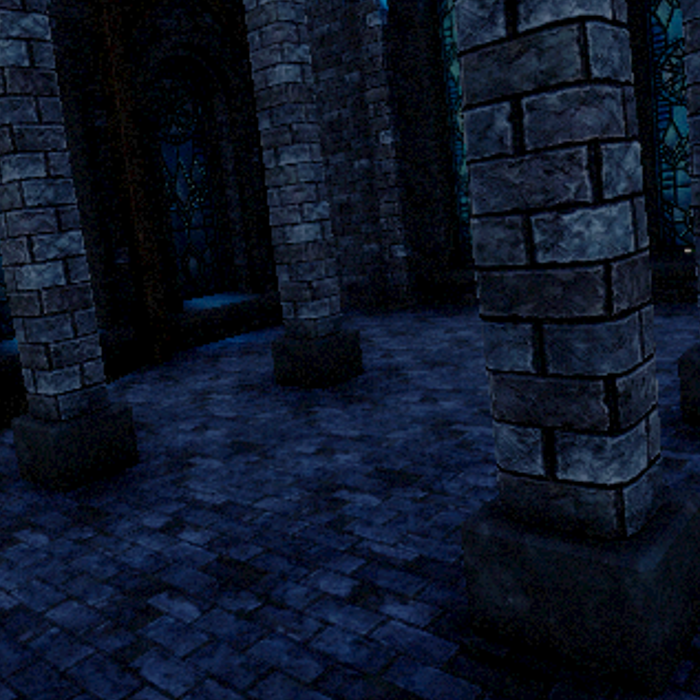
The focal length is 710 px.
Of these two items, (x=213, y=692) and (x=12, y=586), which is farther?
(x=12, y=586)

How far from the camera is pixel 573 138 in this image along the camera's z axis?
250 cm

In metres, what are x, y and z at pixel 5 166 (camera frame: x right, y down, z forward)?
(-2.55, -1.36, 4.85)

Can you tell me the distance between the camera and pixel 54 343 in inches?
200

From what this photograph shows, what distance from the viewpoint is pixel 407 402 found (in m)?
6.70

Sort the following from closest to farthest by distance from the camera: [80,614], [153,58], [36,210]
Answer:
[80,614]
[36,210]
[153,58]

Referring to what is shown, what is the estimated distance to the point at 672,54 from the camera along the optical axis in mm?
9722

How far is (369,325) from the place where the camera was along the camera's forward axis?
1115cm

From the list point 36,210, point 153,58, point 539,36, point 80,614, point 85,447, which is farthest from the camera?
point 153,58

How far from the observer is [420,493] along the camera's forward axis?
4648 millimetres

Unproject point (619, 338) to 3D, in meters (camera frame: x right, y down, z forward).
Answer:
(0.92, -0.05, 2.65)

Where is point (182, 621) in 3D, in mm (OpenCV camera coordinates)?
(-817, 1287, 3382)

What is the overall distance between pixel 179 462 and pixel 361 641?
113 inches

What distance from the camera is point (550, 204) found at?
259 cm

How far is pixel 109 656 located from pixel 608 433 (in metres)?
2.30

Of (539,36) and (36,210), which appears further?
(36,210)

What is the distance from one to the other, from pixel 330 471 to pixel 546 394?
2.63 meters

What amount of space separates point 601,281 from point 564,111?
0.60m

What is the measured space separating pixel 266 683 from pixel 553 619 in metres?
1.14

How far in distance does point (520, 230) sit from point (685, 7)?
3.31m

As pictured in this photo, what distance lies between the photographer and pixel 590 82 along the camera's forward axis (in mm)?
2465

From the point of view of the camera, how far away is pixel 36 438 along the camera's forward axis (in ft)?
17.1

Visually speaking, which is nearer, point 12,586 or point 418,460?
point 12,586
